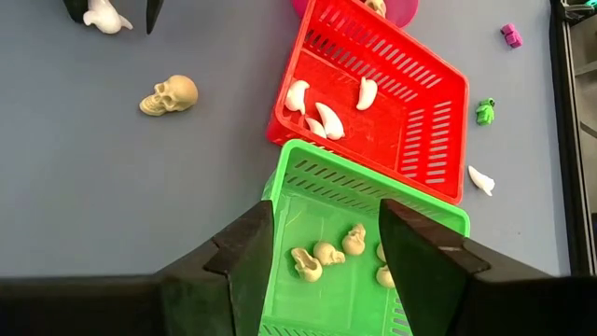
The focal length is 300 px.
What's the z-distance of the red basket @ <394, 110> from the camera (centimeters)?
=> Approx. 27.8 cm
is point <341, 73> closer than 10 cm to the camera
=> No
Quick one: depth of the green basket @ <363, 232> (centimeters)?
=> Approx. 22.8 cm
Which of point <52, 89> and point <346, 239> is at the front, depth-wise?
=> Point <52, 89>
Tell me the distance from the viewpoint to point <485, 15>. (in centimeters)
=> Approx. 39.6 cm
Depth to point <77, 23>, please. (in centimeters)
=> Approx. 17.8 cm
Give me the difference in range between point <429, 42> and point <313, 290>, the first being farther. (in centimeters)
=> Approx. 12.0 cm
